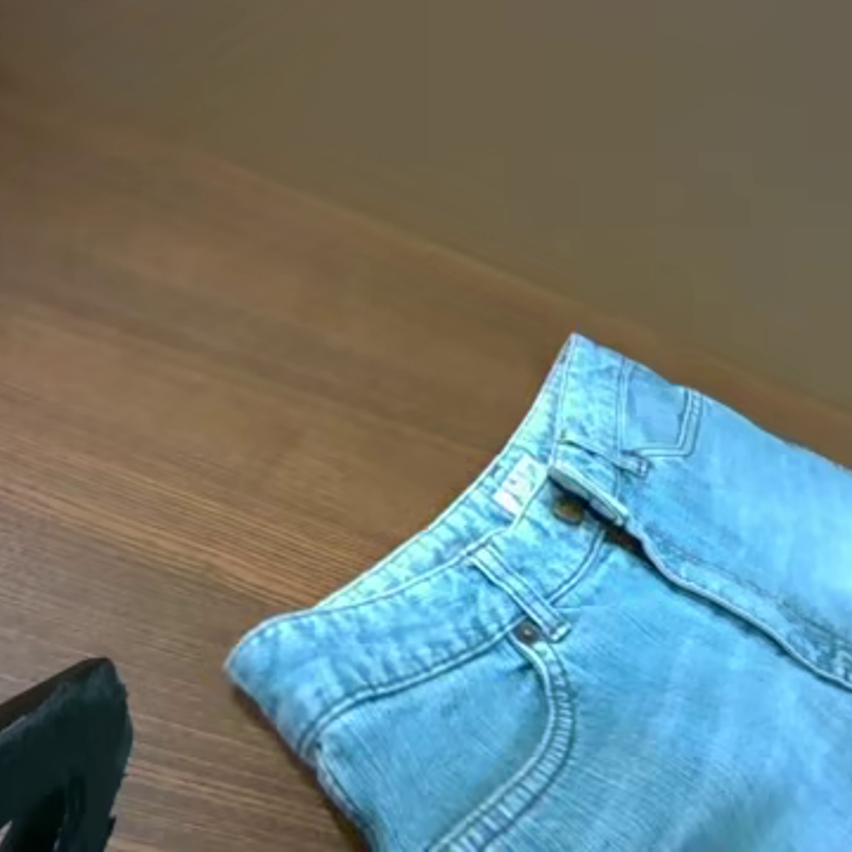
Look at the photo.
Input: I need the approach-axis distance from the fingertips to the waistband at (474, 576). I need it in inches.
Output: 7.7 in.
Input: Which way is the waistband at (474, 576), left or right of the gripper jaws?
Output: Left.
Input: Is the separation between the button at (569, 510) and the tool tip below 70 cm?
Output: Yep.
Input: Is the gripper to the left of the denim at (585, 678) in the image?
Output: Yep.
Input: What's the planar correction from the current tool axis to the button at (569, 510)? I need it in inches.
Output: Right by 1.3 in, down by 5.5 in.
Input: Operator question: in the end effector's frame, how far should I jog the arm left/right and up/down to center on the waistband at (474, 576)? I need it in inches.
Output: Left by 0.5 in, down by 5.1 in.
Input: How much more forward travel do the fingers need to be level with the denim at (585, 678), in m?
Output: 0.162 m.
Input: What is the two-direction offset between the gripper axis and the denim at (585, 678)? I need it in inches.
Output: Right by 1.3 in, down by 6.0 in.
